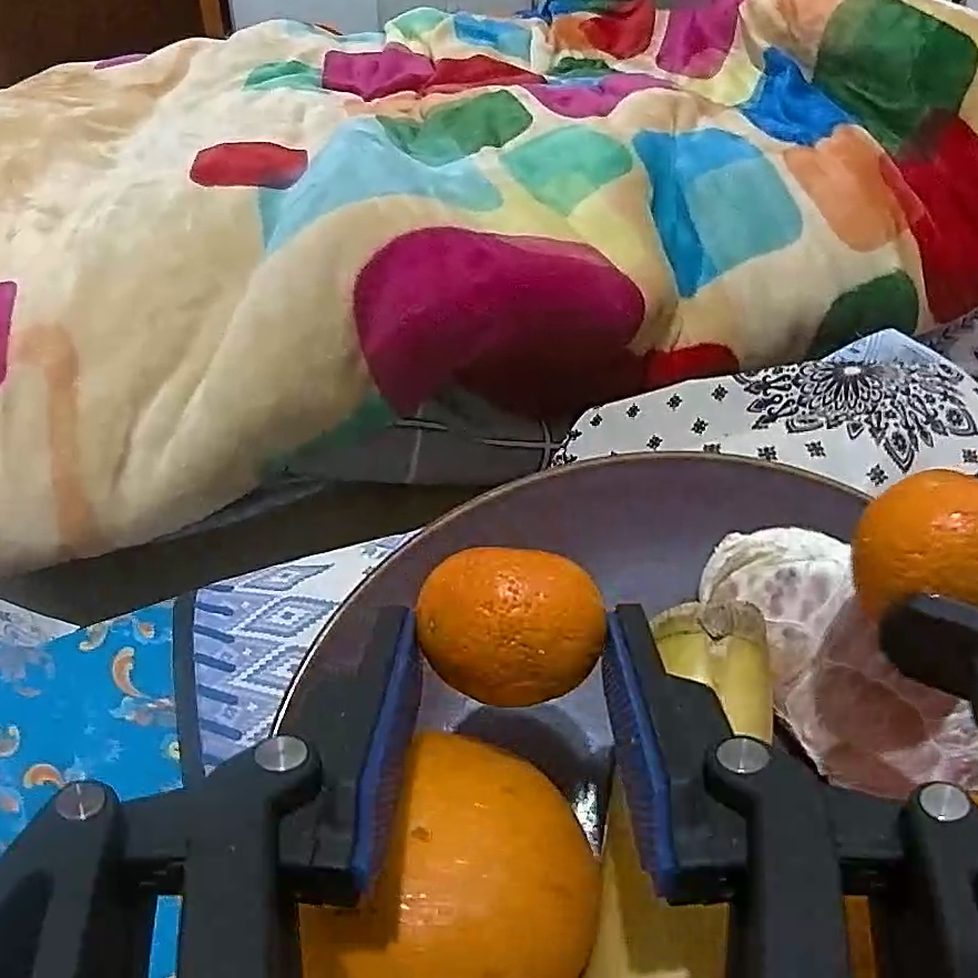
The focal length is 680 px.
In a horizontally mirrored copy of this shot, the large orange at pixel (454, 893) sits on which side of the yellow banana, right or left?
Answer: right
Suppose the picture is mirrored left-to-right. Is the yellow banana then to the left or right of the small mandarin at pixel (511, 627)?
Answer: left
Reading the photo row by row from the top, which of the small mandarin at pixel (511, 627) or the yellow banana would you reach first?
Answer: the small mandarin
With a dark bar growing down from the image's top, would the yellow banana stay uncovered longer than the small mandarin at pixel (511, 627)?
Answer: yes
